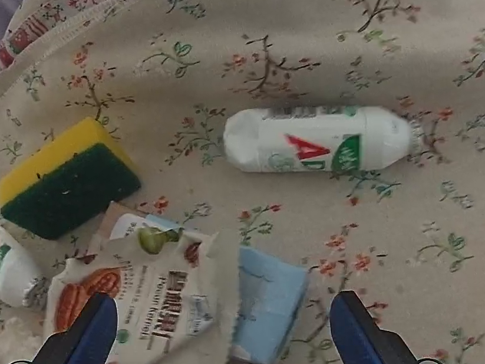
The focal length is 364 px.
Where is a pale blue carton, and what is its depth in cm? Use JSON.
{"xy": [270, 308], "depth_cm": 15.9}
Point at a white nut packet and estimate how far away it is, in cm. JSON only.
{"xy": [151, 308], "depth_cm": 15.8}
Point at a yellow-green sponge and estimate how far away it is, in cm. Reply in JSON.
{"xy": [69, 177], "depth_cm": 20.6}
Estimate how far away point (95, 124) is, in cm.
20.6
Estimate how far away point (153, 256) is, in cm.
16.6
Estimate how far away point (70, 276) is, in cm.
16.5
